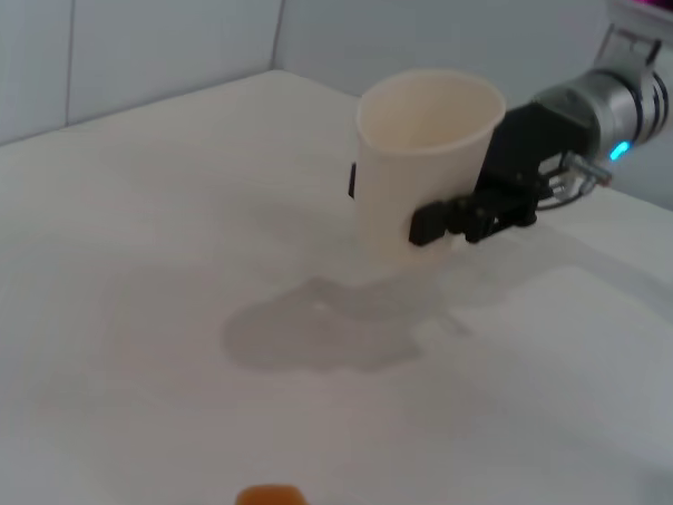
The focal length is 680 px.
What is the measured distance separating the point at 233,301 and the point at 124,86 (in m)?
0.31

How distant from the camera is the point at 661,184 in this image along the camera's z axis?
816 millimetres

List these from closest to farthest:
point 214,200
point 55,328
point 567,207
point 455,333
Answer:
point 55,328
point 455,333
point 214,200
point 567,207

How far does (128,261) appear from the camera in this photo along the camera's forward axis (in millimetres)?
445

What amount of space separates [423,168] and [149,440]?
0.18m

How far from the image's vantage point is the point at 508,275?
1.859ft

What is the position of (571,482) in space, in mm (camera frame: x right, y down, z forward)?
(127, 125, 371)

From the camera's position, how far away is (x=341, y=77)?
89.6cm

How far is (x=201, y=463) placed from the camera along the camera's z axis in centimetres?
31.9

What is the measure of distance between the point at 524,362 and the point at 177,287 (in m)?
0.23

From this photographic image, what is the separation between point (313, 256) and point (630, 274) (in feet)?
1.02

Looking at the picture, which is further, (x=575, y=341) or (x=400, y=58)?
(x=400, y=58)

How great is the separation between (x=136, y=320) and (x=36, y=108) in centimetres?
25.7

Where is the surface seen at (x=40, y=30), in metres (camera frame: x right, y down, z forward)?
(-0.227, -0.171, 0.529)

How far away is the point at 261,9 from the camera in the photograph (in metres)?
0.83

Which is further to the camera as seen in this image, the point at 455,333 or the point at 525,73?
the point at 525,73

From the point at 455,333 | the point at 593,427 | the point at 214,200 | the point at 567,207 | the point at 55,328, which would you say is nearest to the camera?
the point at 55,328

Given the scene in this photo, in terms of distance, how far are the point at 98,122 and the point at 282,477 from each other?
42.1 cm

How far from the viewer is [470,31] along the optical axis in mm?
812

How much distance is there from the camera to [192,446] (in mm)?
325

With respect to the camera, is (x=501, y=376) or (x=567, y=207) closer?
(x=501, y=376)

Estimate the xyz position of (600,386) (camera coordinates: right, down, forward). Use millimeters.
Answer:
(177, 90, 458)

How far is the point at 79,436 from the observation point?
0.31m
